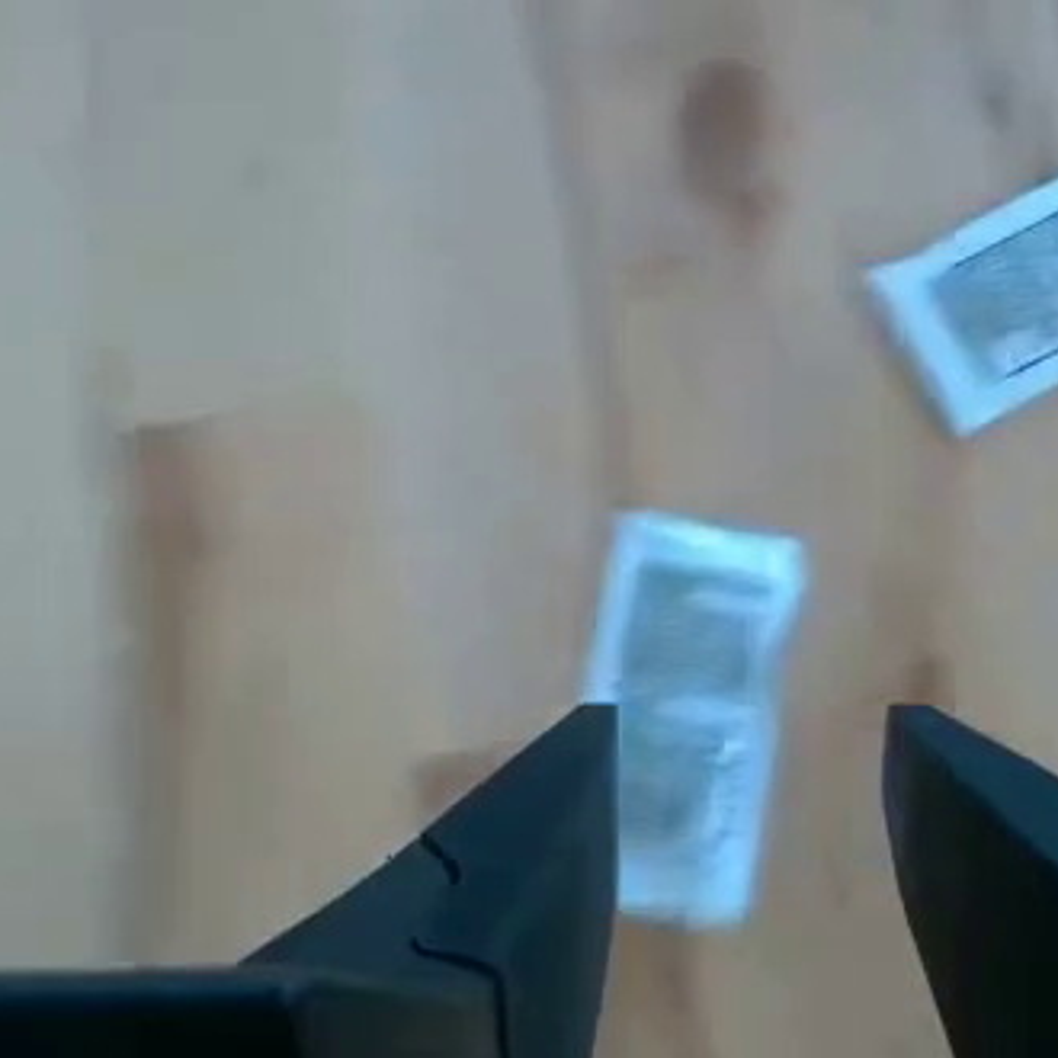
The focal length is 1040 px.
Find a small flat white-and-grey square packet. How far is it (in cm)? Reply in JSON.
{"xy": [690, 710], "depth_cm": 16.7}
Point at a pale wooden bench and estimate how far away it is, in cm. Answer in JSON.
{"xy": [200, 341], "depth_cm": 18.0}
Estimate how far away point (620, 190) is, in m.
0.18
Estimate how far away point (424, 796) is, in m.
0.17
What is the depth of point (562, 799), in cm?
8.1
